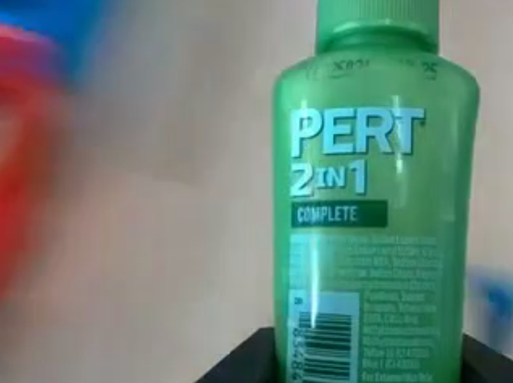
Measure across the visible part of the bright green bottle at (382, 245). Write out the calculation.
Physical span: about 3.1 cm
Endpoints: (273, 245), (464, 246)
Span in the image = sqrt((464 - 273)^2 + (246 - 245)^2) = 191 px
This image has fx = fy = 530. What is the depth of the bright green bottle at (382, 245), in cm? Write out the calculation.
Distance from the camera = focal length * physical span / span in the image = 530 * 3.1 / 191 = 8.6 cm
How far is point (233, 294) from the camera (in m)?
0.23
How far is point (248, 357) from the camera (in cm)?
9.1
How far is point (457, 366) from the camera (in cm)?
8.8
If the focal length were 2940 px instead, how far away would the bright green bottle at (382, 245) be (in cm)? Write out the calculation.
Distance from the camera = focal length * physical span / span in the image = 2940 * 3.1 / 191 = 47.7 cm
